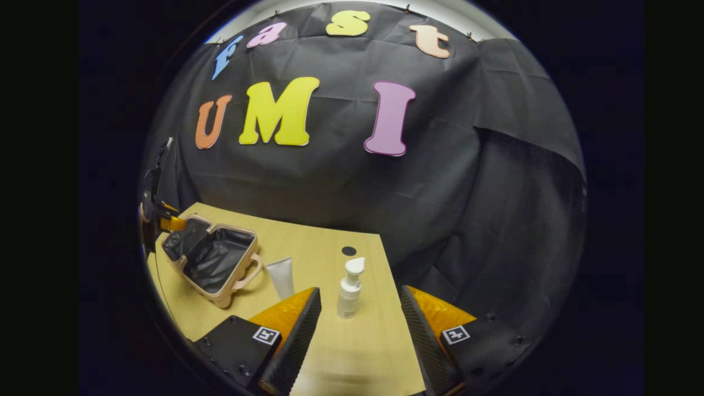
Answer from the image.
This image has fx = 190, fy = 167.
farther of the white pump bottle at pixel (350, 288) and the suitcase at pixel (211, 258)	The suitcase.
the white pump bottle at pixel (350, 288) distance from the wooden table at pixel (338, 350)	0.189 metres.
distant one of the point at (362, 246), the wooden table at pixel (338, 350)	The point at (362, 246).
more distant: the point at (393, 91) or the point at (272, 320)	The point at (393, 91).
